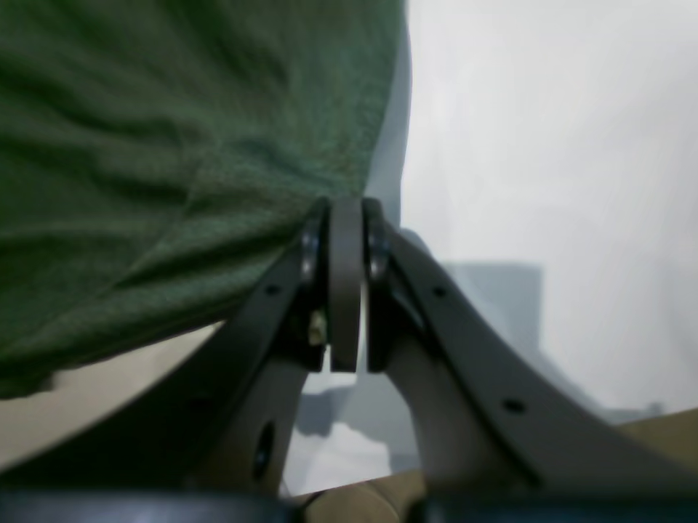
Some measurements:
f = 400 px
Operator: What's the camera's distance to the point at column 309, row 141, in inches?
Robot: 5.9 inches
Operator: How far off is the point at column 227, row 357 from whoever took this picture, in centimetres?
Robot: 6.6 centimetres
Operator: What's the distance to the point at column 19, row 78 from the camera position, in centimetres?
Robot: 16.7 centimetres
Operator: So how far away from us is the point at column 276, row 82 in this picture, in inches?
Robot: 5.9 inches
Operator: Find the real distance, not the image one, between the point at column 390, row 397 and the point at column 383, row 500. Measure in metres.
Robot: 0.054 metres
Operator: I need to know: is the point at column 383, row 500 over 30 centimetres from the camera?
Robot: No
